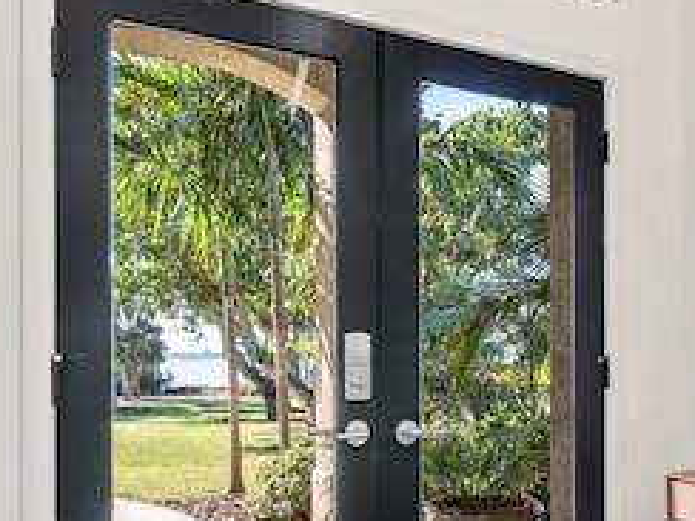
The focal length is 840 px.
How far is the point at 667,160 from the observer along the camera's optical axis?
2.92 m

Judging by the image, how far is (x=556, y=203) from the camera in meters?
2.81

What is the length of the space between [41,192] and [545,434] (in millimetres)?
1597

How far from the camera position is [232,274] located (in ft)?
7.96

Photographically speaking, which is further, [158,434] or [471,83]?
[471,83]

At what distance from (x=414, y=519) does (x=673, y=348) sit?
1.14 meters

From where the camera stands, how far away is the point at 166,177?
2398 mm

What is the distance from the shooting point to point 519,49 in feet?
8.99

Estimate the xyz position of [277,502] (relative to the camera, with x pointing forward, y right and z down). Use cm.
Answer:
(241, -18, 69)

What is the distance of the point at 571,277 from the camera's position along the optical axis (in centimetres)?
278

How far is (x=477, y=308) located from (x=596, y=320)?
1.48ft

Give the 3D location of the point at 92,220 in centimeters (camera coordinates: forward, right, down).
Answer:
(229, -59, -8)

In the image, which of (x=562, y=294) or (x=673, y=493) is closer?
(x=673, y=493)

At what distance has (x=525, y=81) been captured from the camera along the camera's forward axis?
2789mm

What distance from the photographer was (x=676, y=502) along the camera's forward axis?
2304 millimetres

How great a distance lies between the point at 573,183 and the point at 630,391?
2.44 ft

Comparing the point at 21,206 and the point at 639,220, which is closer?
the point at 21,206

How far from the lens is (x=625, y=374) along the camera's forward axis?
2756mm

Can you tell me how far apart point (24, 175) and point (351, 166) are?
807 mm

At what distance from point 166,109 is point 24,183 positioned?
0.40 metres

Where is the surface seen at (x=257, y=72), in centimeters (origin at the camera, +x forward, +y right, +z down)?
(251, -21, -50)
